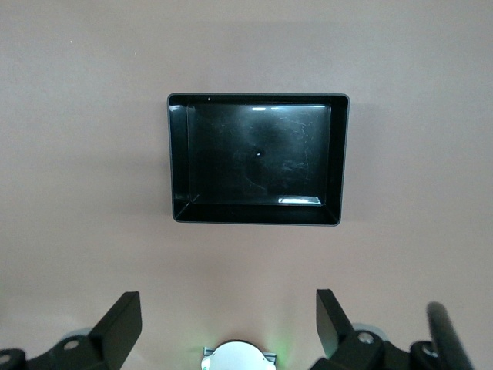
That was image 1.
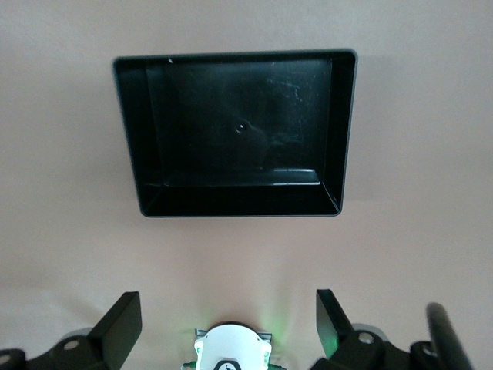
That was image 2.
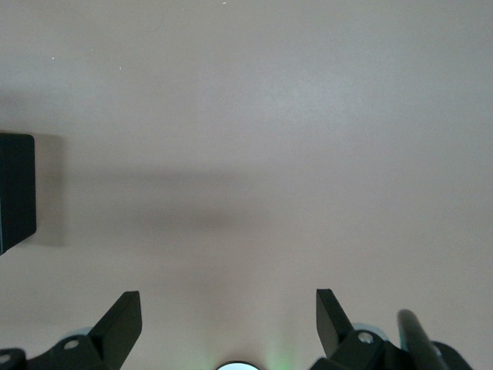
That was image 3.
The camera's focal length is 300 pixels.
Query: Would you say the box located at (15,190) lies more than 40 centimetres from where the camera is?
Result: yep
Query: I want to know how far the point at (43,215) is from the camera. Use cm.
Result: 65.7 centimetres
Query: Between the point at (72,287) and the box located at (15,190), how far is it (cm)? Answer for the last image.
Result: 25.6 centimetres
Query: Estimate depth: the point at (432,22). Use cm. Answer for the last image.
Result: 55.3 centimetres
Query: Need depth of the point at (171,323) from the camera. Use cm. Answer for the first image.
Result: 74.0 centimetres
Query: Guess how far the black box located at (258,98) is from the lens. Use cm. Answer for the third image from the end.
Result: 56.7 centimetres
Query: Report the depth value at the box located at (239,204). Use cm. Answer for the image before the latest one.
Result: 50.7 centimetres
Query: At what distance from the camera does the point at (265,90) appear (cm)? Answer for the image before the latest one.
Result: 49.0 centimetres
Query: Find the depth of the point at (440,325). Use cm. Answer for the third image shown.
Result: 66.5 centimetres
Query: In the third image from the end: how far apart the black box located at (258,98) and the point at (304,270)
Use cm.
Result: 39.7 centimetres
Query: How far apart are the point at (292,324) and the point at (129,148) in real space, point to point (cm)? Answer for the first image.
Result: 56.1 centimetres
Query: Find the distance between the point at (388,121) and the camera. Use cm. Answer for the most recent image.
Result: 59.0 centimetres
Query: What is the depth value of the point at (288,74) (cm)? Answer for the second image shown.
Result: 47.7 centimetres
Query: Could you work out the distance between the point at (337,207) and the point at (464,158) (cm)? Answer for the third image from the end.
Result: 29.3 centimetres
